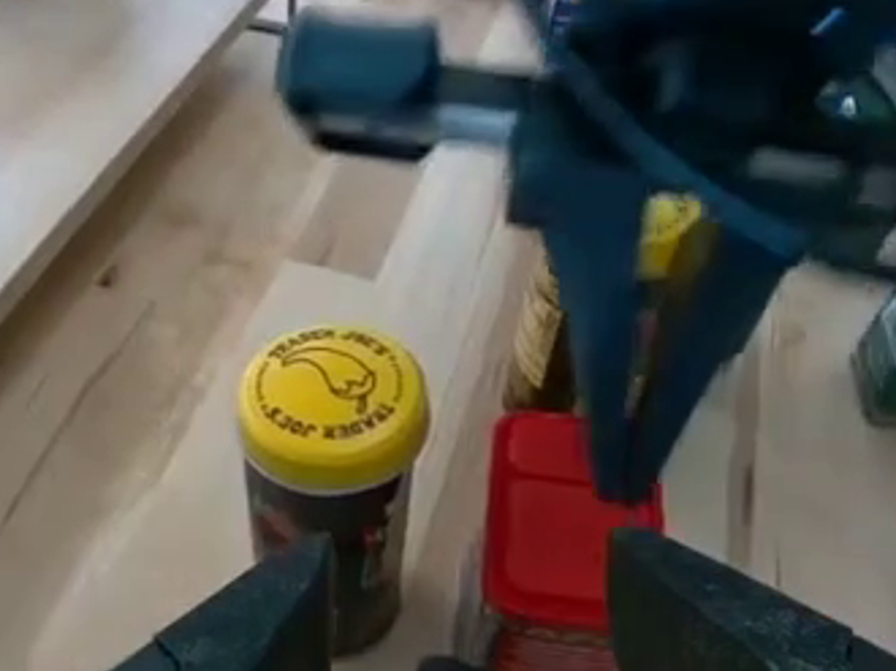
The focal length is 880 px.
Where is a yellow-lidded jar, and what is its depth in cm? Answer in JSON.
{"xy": [335, 395], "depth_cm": 21.7}
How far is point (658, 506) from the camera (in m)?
0.24
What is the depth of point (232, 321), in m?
0.39
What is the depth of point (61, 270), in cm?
40.4
